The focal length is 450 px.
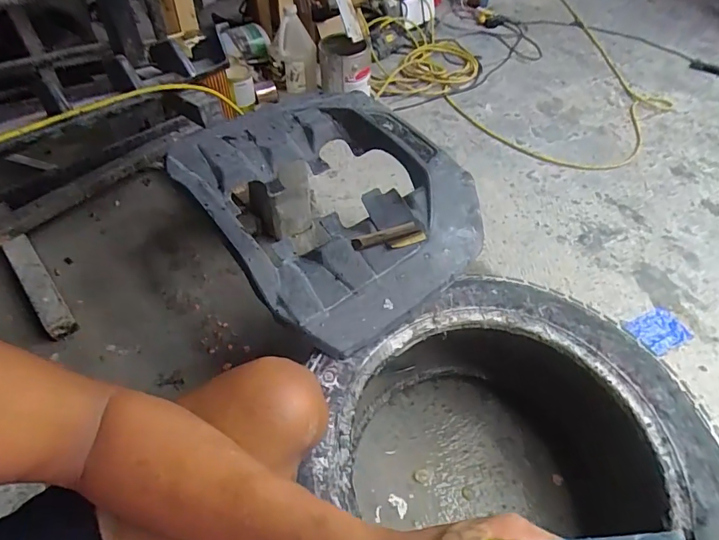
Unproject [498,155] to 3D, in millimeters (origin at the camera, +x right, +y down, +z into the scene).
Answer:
(430, -355, 1398)

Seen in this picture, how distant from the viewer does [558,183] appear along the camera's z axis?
131.1 centimetres

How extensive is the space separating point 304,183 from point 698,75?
1759 millimetres

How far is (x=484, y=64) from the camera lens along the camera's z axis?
1.861 m

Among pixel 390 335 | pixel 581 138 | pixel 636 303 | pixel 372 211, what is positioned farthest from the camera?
pixel 581 138

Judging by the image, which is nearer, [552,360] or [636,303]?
[552,360]

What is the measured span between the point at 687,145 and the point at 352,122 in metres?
1.205

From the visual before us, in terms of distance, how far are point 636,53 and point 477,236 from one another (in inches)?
66.11

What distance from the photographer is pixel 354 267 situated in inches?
27.75

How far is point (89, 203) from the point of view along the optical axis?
3.779 ft

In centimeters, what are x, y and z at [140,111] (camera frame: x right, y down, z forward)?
(-61.6, -44.8, 126.7)

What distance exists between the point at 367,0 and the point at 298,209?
1.187 meters

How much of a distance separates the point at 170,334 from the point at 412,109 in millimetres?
1079

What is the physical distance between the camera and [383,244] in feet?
2.423

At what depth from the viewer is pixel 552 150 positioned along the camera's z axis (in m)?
1.440

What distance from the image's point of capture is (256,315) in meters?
0.974

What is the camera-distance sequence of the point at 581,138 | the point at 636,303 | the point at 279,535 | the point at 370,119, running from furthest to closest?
the point at 581,138 → the point at 636,303 → the point at 370,119 → the point at 279,535

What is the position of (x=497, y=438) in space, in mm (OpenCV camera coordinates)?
(246, 300, 812)

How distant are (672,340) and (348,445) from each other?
777mm

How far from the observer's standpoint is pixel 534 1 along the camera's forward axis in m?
2.228

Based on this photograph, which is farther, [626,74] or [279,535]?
[626,74]

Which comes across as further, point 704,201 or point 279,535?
point 704,201

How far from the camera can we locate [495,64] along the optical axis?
1.841 meters
